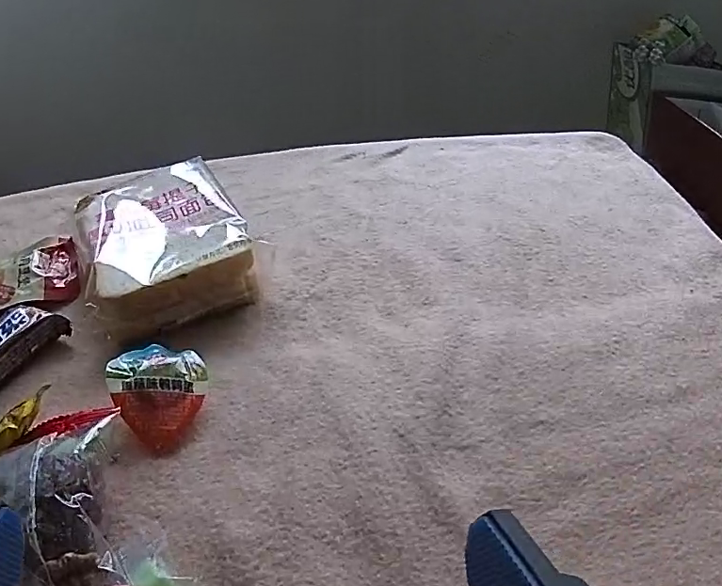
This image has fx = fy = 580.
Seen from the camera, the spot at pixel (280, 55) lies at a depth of 789 mm.
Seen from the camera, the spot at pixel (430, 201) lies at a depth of 382 mm.
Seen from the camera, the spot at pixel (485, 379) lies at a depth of 244 mm.
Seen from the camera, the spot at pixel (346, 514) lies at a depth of 186 mm.
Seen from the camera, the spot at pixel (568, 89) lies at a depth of 864 mm.
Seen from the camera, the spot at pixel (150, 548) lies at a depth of 168 mm.
